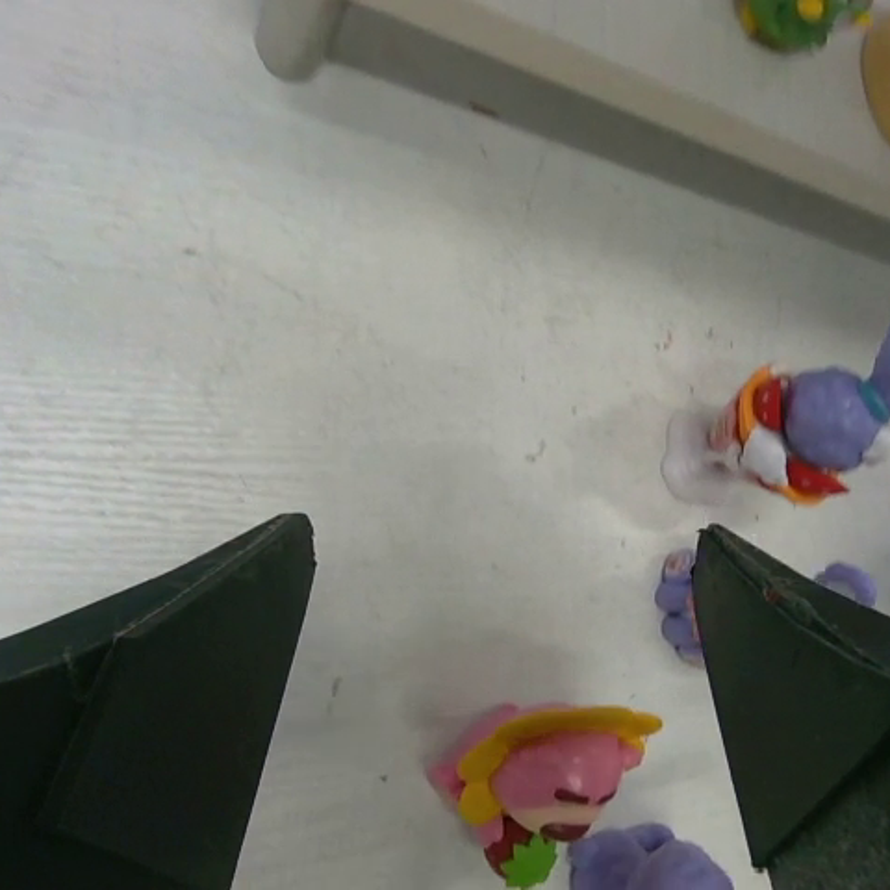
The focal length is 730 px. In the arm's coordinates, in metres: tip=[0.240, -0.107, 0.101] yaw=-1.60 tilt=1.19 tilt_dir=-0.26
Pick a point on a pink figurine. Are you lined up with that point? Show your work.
Pink figurine: pixel (531, 777)
Going straight down, the gripper lands at: (368, 568)
Error right in the picture ≈ 0.032 m
Error up in the picture ≈ -0.055 m
Picture right, in the arm's axes = (cos(yaw), sin(yaw)) = (cos(-1.60), sin(-1.60)) = (-0.029, -1.000)
Picture up, in the arm's axes = (-sin(yaw), cos(yaw)) = (1.000, -0.029)
Move = error right × picture right + error up × picture up = 0.032 × (-0.029, -1.000) + (-0.055) × (1.000, -0.029) = (-0.056, -0.030) m
Goal = tip + move = (0.240, -0.107) + (-0.056, -0.030) = (0.184, -0.137) m
Length of the move = √((-0.056)² + (-0.030)²) = 0.064 m
Lined up (within 0.02 m)? 0.064 ≥ 0.02, so no
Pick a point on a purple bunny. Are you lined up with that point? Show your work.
Purple bunny: pixel (642, 857)
Going straight down, the gripper lands at: (368, 568)
Error right in the picture ≈ 0.085 m
Error up in the picture ≈ -0.087 m
Picture right, in the arm's axes = (cos(yaw), sin(yaw)) = (cos(-1.60), sin(-1.60)) = (-0.029, -1.000)
Picture up, in the arm's axes = (-sin(yaw), cos(yaw)) = (1.000, -0.029)
Move = error right × picture right + error up × picture up = 0.085 × (-0.029, -1.000) + (-0.087) × (1.000, -0.029) = (-0.089, -0.082) m
Goal = tip + move = (0.240, -0.107) + (-0.089, -0.082) = (0.151, -0.189) m
Length of the move = √((-0.089)² + (-0.082)²) = 0.121 m
Lined up (within 0.02 m)? 0.121 ≥ 0.02, so no
